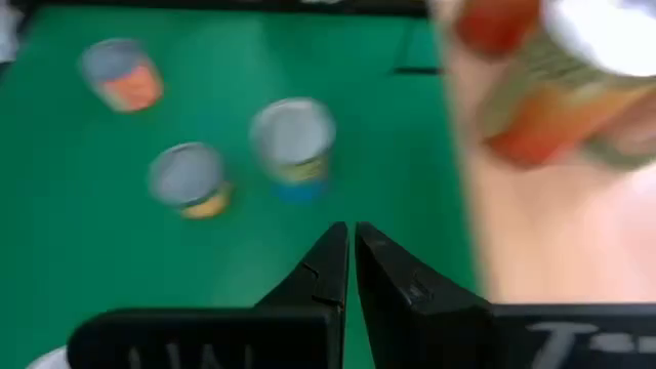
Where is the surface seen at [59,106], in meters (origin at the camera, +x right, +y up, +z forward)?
(-0.336, 0.097, 0.418)

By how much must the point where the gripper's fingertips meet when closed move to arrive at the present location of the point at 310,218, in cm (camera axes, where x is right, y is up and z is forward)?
(-2.8, -2.1, 25.8)

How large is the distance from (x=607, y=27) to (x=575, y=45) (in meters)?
0.021

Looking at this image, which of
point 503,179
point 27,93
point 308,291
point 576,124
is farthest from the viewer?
point 27,93

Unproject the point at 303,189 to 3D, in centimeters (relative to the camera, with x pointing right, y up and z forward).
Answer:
(-2.2, -0.6, 34.3)

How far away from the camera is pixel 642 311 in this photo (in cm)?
3.6

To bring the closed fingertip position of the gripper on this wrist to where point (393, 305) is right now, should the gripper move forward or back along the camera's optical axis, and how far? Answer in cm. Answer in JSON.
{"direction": "back", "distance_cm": 4.2}

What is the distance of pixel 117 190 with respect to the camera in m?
0.373

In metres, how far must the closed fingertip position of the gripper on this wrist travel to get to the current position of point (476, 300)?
0.052

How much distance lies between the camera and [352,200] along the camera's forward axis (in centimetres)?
37.8

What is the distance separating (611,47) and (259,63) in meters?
0.392

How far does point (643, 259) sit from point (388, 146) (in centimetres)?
25.3

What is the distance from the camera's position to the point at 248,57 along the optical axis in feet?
1.512

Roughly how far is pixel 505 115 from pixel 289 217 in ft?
0.769

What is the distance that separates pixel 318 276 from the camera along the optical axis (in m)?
0.069

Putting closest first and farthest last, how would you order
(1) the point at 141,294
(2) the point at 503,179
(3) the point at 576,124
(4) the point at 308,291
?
(4) the point at 308,291 → (3) the point at 576,124 → (2) the point at 503,179 → (1) the point at 141,294

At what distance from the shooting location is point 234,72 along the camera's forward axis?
450mm

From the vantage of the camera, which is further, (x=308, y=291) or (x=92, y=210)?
(x=92, y=210)

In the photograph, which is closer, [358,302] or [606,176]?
[606,176]

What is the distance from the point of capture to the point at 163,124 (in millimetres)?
412

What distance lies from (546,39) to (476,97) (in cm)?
9.5

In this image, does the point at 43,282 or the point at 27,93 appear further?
the point at 27,93

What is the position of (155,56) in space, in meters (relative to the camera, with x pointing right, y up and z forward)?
(-0.234, 0.173, 0.456)

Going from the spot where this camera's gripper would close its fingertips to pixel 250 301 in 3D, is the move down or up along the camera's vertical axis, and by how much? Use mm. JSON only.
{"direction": "down", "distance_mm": 99}

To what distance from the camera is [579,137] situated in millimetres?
195

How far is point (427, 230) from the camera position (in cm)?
36.7

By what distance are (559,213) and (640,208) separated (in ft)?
0.189
